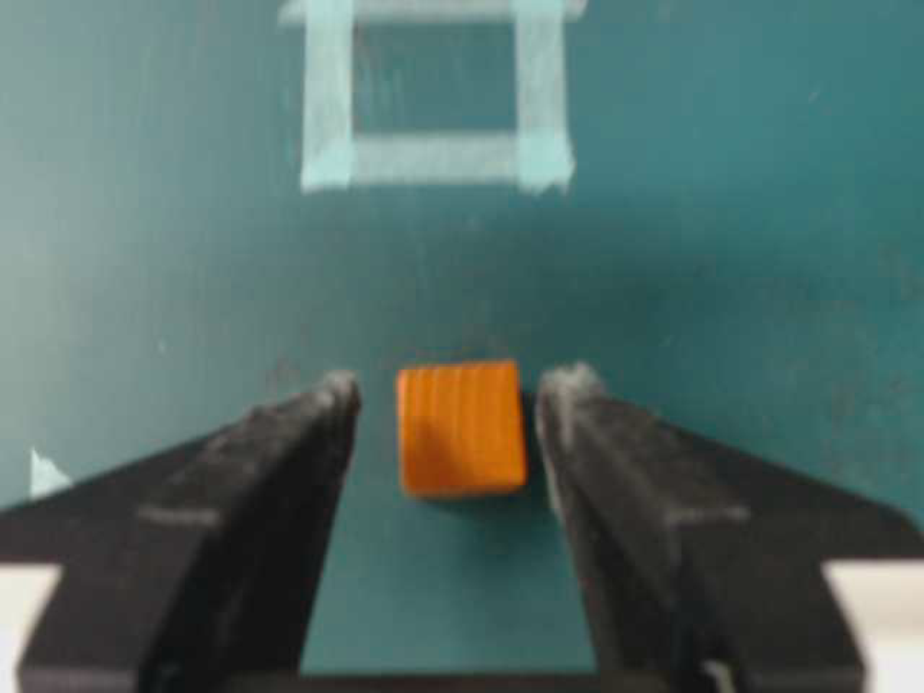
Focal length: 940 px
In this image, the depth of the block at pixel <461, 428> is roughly 18.2 cm.
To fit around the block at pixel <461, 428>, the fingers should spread 2.5 cm.
